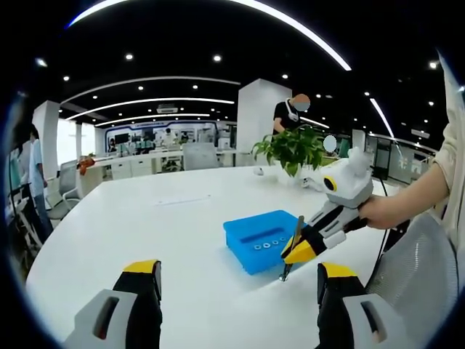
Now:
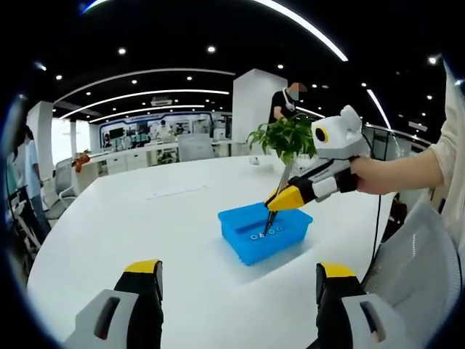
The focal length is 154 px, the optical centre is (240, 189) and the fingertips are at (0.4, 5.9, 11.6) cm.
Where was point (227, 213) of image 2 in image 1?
[232, 223]
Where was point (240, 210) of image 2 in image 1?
[245, 221]
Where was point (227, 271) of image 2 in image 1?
[231, 279]
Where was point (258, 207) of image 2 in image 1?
[263, 218]
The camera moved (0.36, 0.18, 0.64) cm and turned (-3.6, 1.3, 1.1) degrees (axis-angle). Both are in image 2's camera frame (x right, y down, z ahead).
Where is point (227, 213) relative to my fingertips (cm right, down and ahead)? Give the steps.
In image 1: (232, 223)
Lens distortion: small
With the camera's turn undone = (232, 223) rotated by (3.6, -1.3, -1.1) degrees = (229, 213)
Disparity in x = 229 - 227 = 2 px, too small to triangulate
Depth by eye ~ 31.7 cm
Right of the camera ~ -2.9 cm
Down from the camera ~ 5.0 cm
Offset = (right, down, depth) - fingertips = (-2.9, 5.0, 31.7) - (0.4, 5.9, 11.6) = (-3.3, -0.9, 20.1) cm
Between the fingers? no
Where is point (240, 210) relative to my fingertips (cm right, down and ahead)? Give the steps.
In image 1: (245, 221)
Lens distortion: small
With the camera's turn undone = (245, 221) rotated by (3.6, -1.3, -1.1) degrees = (242, 211)
Disparity in x = 242 - 240 = 2 px, too small to triangulate
Depth by eye ~ 33.2 cm
Right of the camera = (x - centre x) * depth / focal length = (240 - 240) * 33.2 / 154 = 0.0 cm
Down from the camera = (y - centre y) * depth / focal length = (210 - 189) * 33.2 / 154 = 4.5 cm
Offset = (right, down, depth) - fingertips = (0.0, 4.5, 33.2) - (0.4, 5.9, 11.6) = (-0.4, -1.4, 21.6) cm
Between the fingers? no
